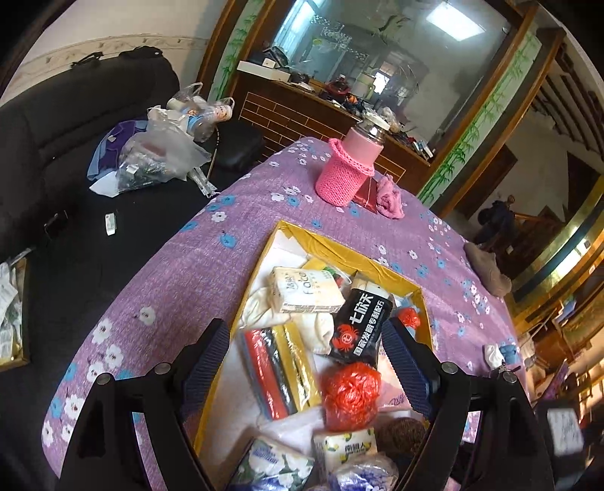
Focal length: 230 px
Calculate the distance from the spot at (353, 416) to the red plastic ball at (349, 394).
a) 2 centimetres
b) 4 centimetres
c) 1 centimetre
-> a) 2 centimetres
Can you tell how far the black pouch at (359, 324) is from the camera?
a) 4 centimetres
b) 13 centimetres
c) 23 centimetres
d) 7 centimetres
-> c) 23 centimetres
Identify whichever of the yellow-rimmed box at (341, 247) and the pink knitted sleeve at (348, 166) lies farther from the camera.
a) the pink knitted sleeve
b) the yellow-rimmed box
-> a) the pink knitted sleeve
Is the pink cloth at (391, 198) further away from the camera than the red plastic ball at (349, 394)?
a) Yes
b) No
-> a) Yes
what depth is the spot at (301, 356) at
a) 19 centimetres
b) 30 centimetres
-> a) 19 centimetres
Find the depth of the spot at (336, 367).
a) 22 centimetres
b) 10 centimetres
-> a) 22 centimetres
